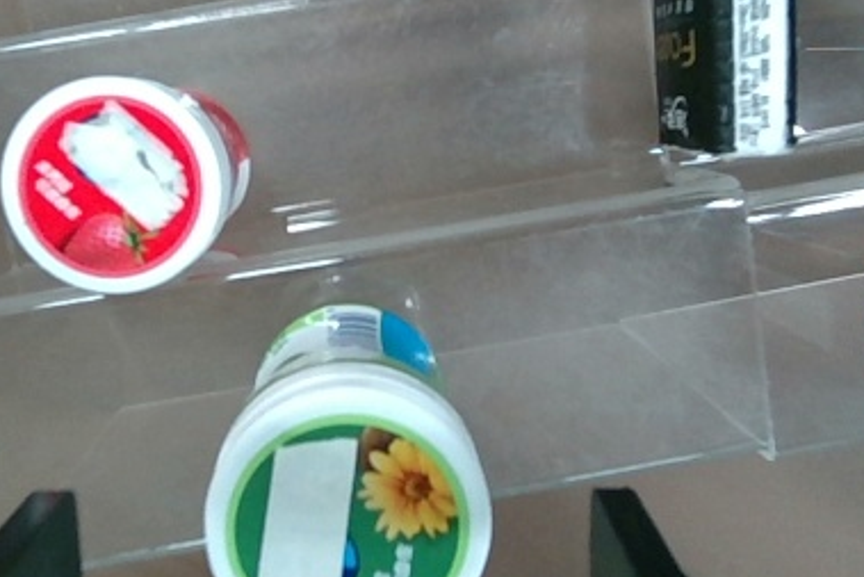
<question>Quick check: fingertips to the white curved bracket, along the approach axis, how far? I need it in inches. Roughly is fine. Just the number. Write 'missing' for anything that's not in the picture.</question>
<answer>missing</answer>
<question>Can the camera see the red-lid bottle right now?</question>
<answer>yes</answer>
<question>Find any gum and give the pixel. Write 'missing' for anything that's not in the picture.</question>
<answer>[347, 509]</answer>
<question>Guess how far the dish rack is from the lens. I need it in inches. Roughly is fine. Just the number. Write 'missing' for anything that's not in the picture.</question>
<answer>missing</answer>
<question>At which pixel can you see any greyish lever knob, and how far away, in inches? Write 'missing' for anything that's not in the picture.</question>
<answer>missing</answer>
